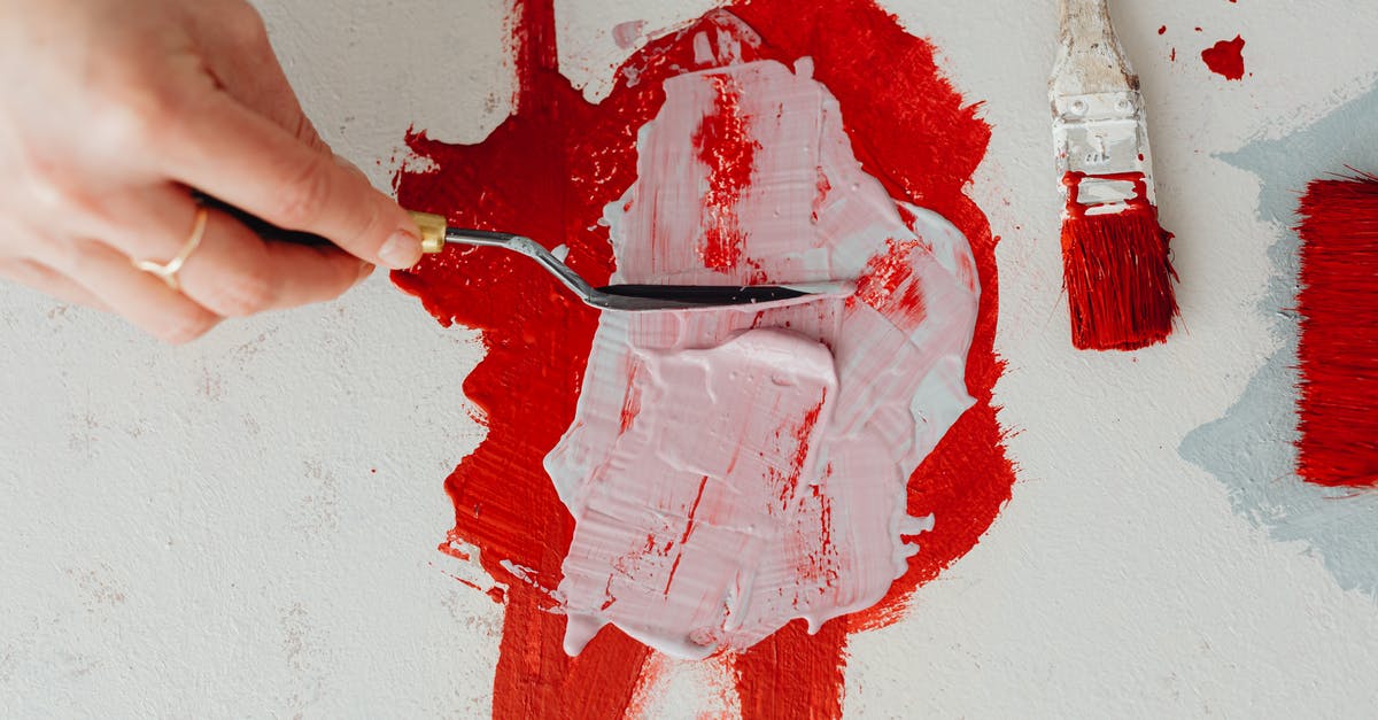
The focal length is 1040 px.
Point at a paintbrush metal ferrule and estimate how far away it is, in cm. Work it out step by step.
Pixel: (1104, 148)
Opposite edges: (1089, 94), (1121, 210)
Apparent size = sqrt((1121 - 1089)^2 + (210 - 94)^2) = 120 px
Actual size ≈ 3.5 cm
Distance = focal length * actual size / apparent size = 1040 * 3.5 / 120 = 30.3 cm
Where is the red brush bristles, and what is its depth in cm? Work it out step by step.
Pixel: (1117, 276)
Opposite edges: (1080, 176), (1130, 349)
Apparent size = sqrt((1130 - 1080)^2 + (349 - 176)^2) = 180 px
Actual size ≈ 5.2 cm
Distance = focal length * actual size / apparent size = 1040 * 5.2 / 180 = 30.0 cm
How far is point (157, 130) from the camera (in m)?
0.226
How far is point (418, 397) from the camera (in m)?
0.323
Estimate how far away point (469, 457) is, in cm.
32.1
